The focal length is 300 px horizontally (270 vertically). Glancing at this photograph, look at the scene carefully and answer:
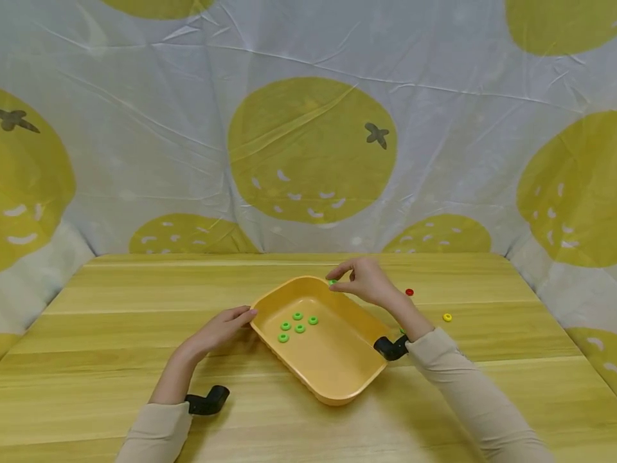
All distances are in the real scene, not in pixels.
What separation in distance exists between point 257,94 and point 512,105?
46.3 centimetres

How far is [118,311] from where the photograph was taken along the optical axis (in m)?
0.606

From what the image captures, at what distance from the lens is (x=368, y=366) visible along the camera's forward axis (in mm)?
505

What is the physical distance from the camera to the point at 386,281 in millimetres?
455

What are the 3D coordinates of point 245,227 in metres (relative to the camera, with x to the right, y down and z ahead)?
(-0.139, -0.010, 0.706)

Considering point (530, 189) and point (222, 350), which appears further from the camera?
point (530, 189)

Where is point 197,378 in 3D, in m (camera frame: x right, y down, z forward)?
(-0.173, 0.258, 0.505)

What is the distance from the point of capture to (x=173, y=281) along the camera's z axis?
68.9cm

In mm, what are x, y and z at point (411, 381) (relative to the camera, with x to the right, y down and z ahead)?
(168, 270, 476)

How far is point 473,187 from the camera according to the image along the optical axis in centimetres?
63.3

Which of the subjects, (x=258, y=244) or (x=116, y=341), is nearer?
(x=116, y=341)

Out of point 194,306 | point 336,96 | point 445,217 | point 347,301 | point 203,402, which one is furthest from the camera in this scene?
point 445,217

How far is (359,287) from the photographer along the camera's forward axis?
18.18 inches

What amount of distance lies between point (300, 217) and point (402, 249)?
284 millimetres

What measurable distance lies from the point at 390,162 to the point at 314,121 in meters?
0.176

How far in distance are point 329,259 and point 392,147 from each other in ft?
1.039

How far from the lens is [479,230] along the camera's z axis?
2.316 ft

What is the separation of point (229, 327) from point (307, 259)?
0.291m

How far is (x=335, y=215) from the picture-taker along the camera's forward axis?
0.679 m

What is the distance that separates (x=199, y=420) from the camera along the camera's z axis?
46.2 centimetres

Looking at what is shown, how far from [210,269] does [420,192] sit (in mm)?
509

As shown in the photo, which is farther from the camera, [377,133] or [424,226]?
[424,226]

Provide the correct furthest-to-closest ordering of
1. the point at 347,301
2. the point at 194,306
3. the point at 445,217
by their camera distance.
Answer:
the point at 445,217 > the point at 194,306 > the point at 347,301
